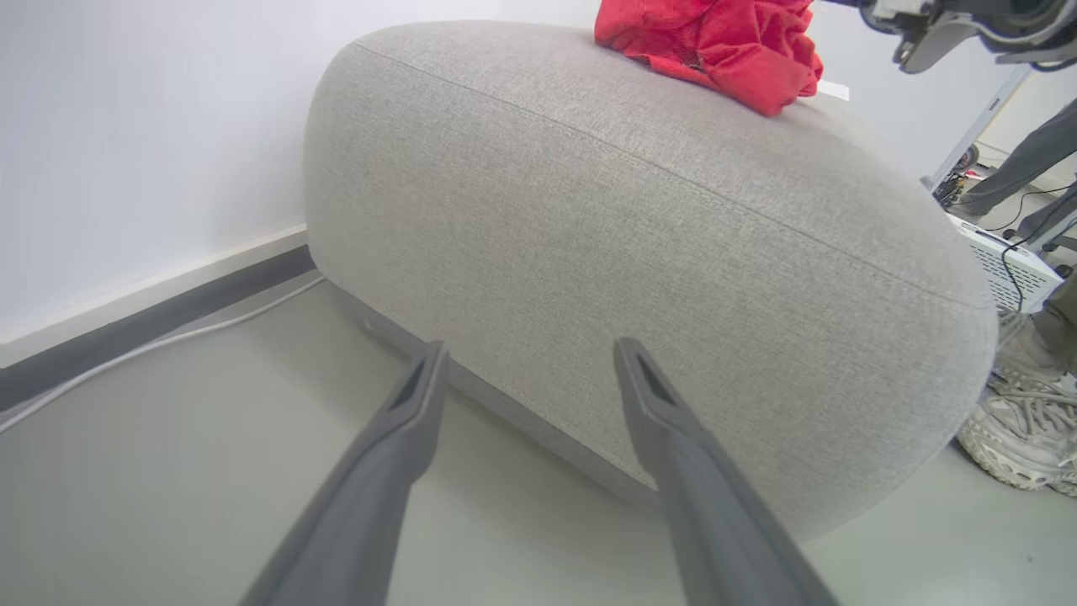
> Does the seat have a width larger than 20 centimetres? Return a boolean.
True
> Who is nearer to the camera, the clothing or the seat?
The seat.
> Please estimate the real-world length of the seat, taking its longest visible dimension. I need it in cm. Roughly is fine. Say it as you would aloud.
Forty-nine centimetres.
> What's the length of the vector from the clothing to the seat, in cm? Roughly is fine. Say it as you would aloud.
Nineteen centimetres.
